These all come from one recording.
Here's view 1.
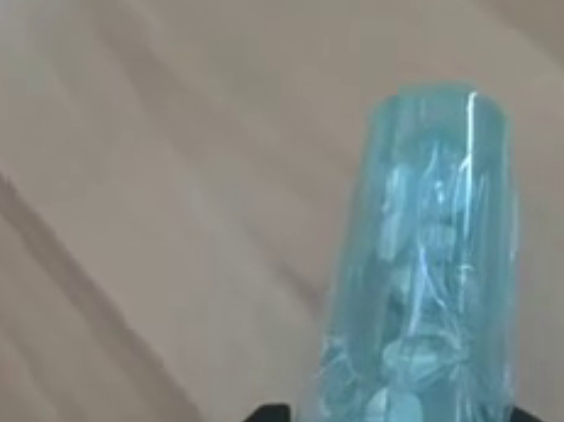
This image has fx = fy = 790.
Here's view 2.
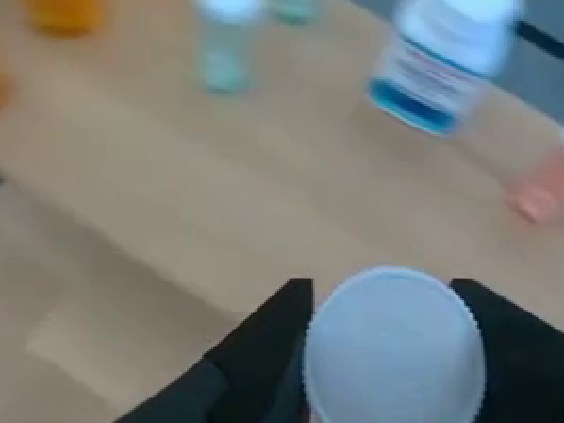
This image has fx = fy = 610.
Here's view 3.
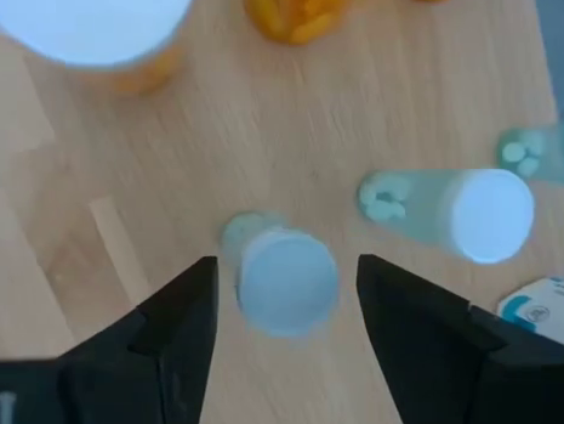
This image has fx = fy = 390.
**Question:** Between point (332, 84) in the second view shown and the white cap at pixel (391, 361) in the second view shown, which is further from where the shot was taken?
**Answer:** Point (332, 84) in the second view shown.

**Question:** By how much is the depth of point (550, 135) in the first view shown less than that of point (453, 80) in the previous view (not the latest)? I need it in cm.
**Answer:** 14.6 cm.

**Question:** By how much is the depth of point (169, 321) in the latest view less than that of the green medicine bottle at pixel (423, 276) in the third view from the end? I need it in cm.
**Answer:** 3.2 cm.

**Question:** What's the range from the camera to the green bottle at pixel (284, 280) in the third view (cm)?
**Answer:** About 10.1 cm.

